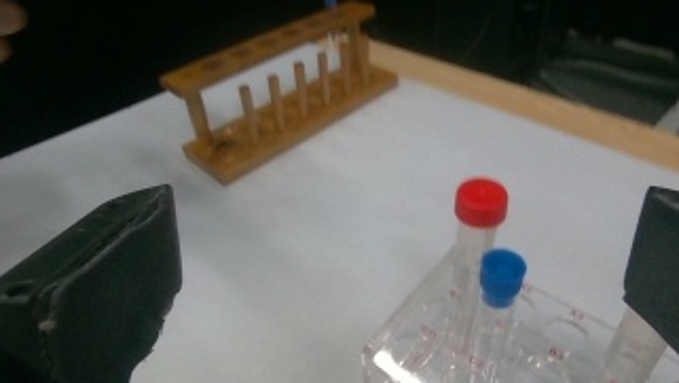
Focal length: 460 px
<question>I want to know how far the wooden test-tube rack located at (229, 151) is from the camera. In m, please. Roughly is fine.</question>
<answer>0.42m</answer>
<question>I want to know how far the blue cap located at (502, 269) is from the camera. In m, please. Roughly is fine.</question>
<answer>0.17m</answer>
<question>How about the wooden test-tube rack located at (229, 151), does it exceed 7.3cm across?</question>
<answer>yes</answer>
